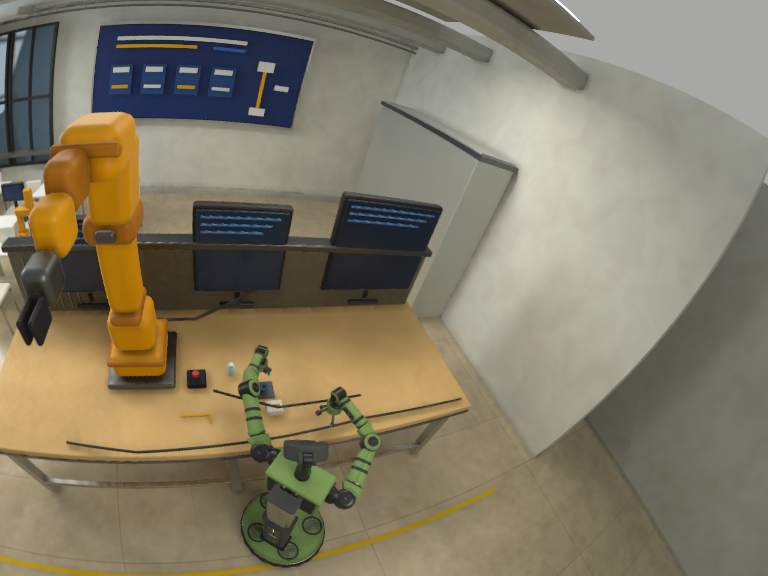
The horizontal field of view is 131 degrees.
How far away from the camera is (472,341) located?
3905mm

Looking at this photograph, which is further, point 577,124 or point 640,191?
point 577,124

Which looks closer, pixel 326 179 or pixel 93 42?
pixel 93 42

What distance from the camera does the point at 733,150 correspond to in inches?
50.88

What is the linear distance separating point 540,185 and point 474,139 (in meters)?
1.215

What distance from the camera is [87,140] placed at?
0.634 meters

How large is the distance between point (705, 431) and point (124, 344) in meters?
5.029

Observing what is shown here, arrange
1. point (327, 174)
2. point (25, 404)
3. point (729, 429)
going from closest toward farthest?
1. point (25, 404)
2. point (729, 429)
3. point (327, 174)

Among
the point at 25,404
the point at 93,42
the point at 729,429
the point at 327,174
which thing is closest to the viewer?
the point at 25,404

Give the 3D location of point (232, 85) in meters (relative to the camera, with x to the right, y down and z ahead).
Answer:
(-2.280, -3.047, 4.056)

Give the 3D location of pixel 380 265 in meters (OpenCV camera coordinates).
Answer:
(-0.026, -0.168, 2.500)

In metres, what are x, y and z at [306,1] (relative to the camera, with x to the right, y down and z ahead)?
(-0.969, -3.581, 3.039)

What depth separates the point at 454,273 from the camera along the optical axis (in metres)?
3.988

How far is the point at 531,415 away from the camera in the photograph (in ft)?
10.073

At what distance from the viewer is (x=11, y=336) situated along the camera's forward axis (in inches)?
73.38

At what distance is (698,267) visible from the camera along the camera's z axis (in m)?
1.671

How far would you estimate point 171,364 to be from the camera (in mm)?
1683

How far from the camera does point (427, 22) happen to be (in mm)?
2848

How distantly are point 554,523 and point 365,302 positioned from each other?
9.235ft

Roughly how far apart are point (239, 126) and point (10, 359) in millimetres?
4715

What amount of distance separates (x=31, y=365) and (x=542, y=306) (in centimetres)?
416.8

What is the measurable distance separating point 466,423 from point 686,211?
2793mm

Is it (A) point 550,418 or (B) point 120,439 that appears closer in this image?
(B) point 120,439
